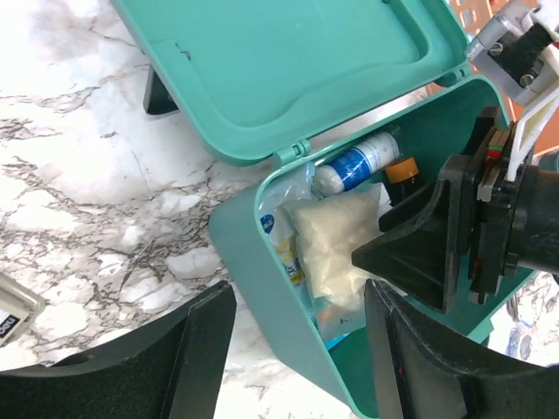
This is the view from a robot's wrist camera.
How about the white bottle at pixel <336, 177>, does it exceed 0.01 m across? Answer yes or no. yes
